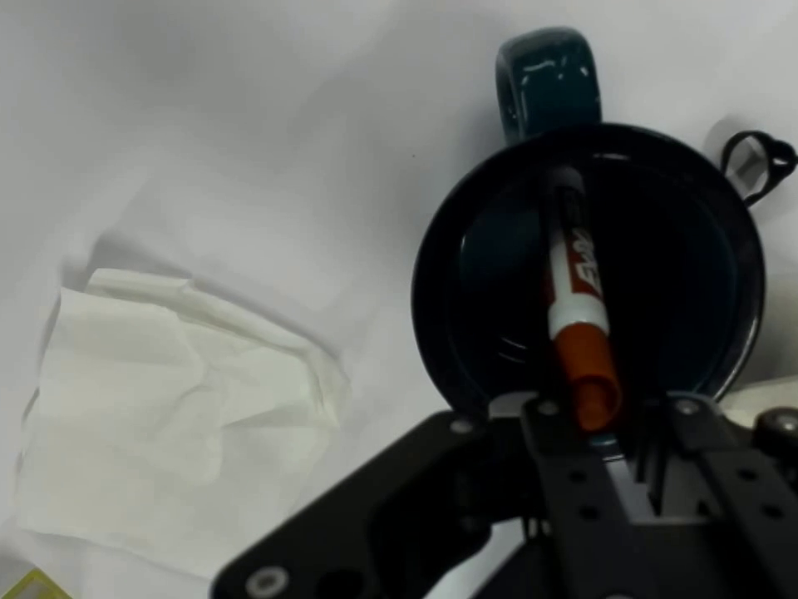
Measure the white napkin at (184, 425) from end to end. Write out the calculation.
True span ≈ 12.1 cm
Opposite edges: (40, 385), (314, 462)
Apparent span = sqrt((314 - 40)^2 + (462 - 385)^2) = 285 px
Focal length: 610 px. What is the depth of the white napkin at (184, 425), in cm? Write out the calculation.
Depth = focal length * true span / apparent span = 610 * 12.1 / 285 = 25.9 cm
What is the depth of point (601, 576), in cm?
7.5
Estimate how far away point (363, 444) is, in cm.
28.6
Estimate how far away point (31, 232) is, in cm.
25.5
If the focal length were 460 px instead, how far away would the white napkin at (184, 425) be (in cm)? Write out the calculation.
Depth = focal length * true span / apparent span = 460 * 12.1 / 285 = 19.5 cm
